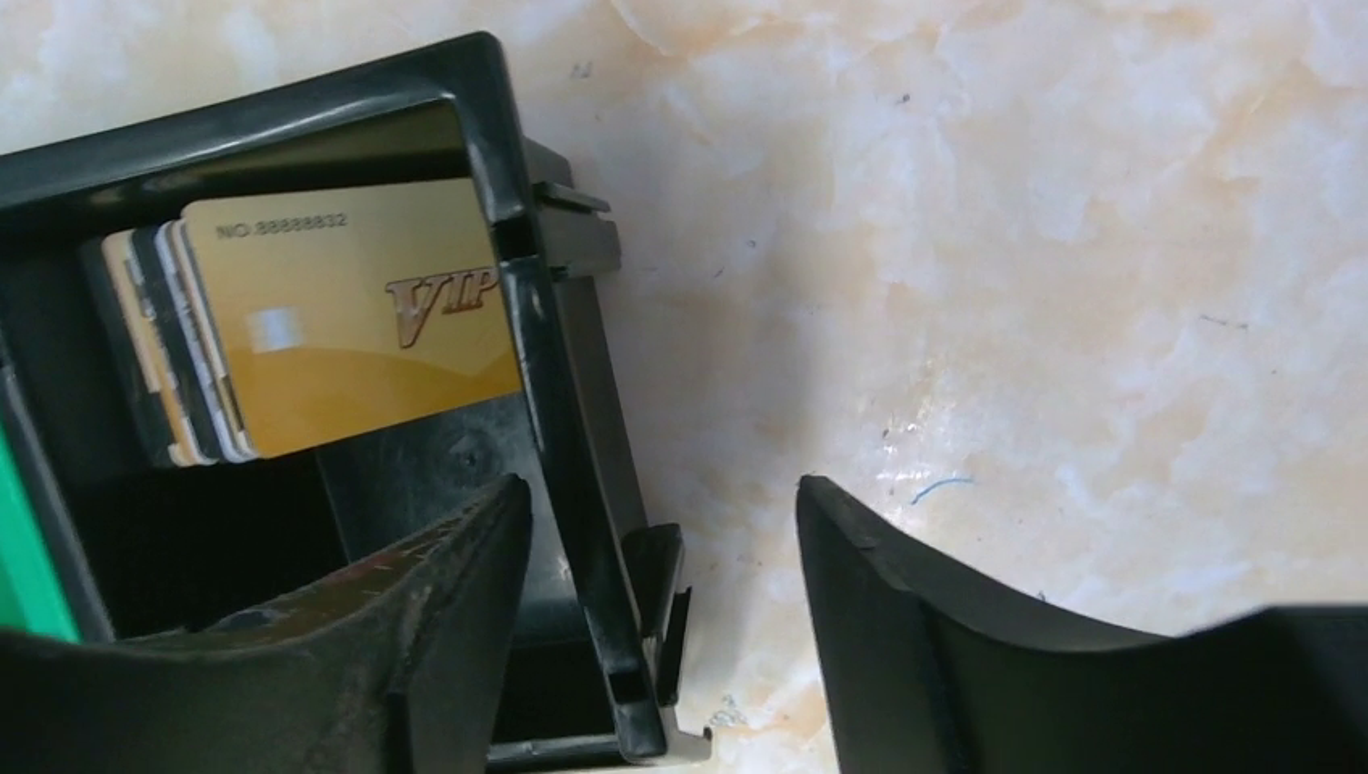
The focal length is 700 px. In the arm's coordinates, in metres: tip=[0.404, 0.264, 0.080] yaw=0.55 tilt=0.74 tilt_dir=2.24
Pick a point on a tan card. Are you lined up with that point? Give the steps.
Tan card: at (349, 273)
Where the gripper would land if lowered vertically: (691, 434)
Offset right in the picture ≈ -0.072 m
Offset up in the picture ≈ 0.045 m
Picture right, in the arm's axes = (cos(yaw), sin(yaw)) = (cos(0.55), sin(0.55)) = (0.853, 0.523)
Picture up, in the arm's axes = (-sin(yaw), cos(yaw)) = (-0.523, 0.853)
Move = offset right × picture right + offset up × picture up = -0.072 × (0.853, 0.523) + 0.045 × (-0.523, 0.853) = (-0.085, 0.001) m
Goal = tip + move = (0.404, 0.264) + (-0.085, 0.001) = (0.319, 0.265) m
Distance to move = √((-0.085)² + 0.001²) = 0.085 m
Lined up (within 0.02 m)? 0.085 ≥ 0.02, so no
